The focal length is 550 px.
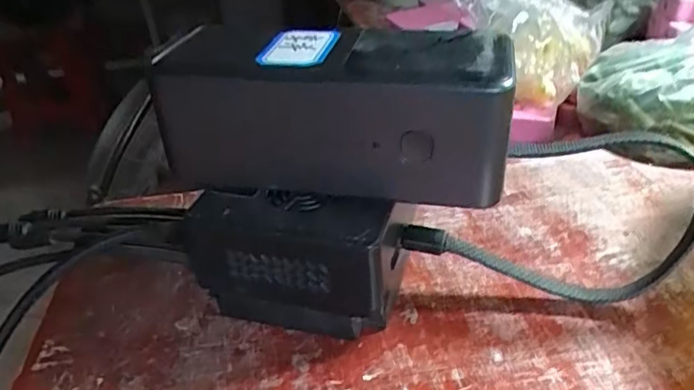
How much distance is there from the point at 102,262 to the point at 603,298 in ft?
0.707

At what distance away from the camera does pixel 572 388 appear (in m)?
0.192

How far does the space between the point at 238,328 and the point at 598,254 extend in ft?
0.527

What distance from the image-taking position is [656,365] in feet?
0.649

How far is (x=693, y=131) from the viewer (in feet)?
0.963

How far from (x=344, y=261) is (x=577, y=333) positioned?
9.5cm

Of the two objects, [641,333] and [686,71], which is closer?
[641,333]

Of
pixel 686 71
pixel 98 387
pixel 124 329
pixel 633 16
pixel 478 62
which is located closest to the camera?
pixel 478 62

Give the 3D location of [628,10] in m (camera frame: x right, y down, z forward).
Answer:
(0.236, -0.155, 0.465)

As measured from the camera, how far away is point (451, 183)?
19.1cm

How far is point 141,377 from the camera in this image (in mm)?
204

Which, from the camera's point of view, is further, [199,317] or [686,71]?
[686,71]

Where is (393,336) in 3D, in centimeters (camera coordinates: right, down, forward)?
(1.8, 5.5, 21.5)

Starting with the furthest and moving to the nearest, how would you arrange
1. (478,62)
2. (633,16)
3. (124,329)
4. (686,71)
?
(633,16), (686,71), (124,329), (478,62)

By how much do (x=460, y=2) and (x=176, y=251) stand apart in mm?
247

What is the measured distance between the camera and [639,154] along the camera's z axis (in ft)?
1.012

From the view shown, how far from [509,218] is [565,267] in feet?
0.133

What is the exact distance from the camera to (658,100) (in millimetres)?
302

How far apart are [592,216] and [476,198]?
10.8cm

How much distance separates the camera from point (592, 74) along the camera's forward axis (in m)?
0.347

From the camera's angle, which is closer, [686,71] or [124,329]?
[124,329]

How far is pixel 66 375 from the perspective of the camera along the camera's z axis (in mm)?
208

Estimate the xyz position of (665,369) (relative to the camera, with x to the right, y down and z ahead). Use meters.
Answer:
(0.113, 0.062, 0.196)
